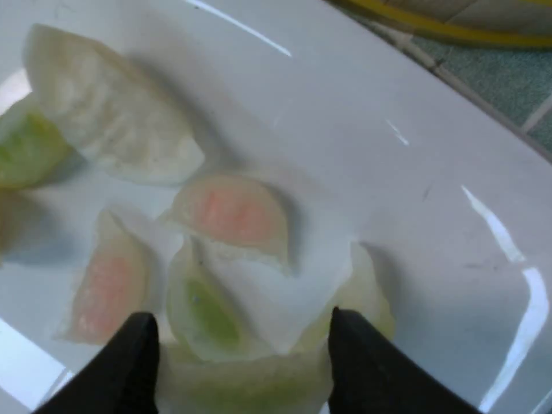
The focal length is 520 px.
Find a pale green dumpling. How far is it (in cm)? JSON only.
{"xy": [210, 331], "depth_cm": 17.0}
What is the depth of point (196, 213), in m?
0.167
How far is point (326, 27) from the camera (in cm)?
15.4
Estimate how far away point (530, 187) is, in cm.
15.9
